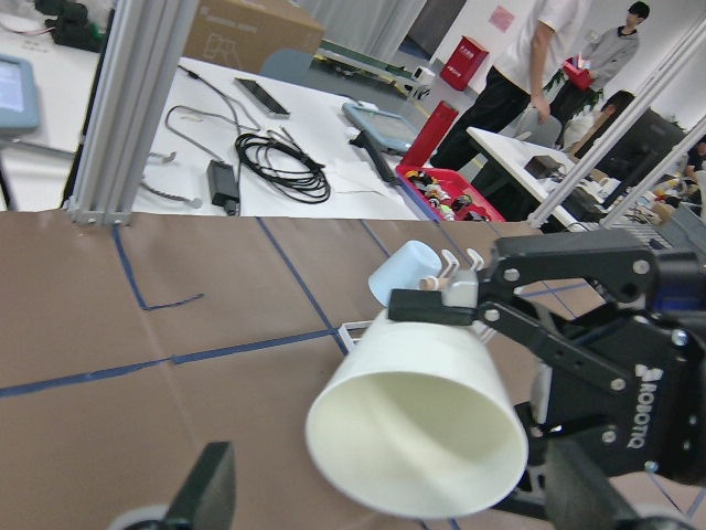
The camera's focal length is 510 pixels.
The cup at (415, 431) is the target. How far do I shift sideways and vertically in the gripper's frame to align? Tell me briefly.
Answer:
Shift 1 cm right and 3 cm down.
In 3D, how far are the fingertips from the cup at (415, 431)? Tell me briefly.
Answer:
Close to 8 cm.
